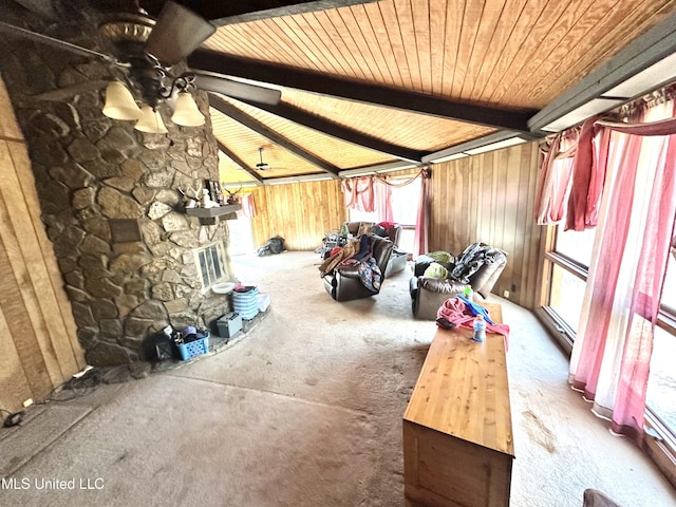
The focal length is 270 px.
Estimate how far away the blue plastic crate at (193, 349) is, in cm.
277.0
